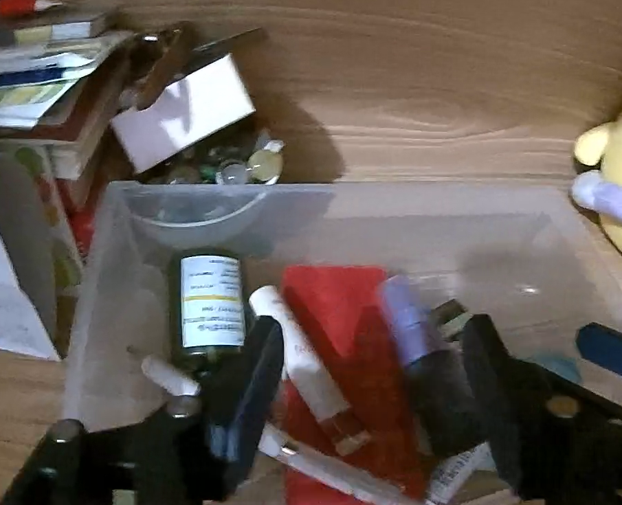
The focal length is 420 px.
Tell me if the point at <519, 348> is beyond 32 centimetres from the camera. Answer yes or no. No
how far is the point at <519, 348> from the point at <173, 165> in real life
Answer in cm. About 23.3 centimetres
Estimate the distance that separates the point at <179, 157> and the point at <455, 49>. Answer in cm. About 20.3 centimetres
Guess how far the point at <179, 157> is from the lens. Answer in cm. About 22.0 centimetres
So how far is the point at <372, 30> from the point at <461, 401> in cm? About 23.0 centimetres
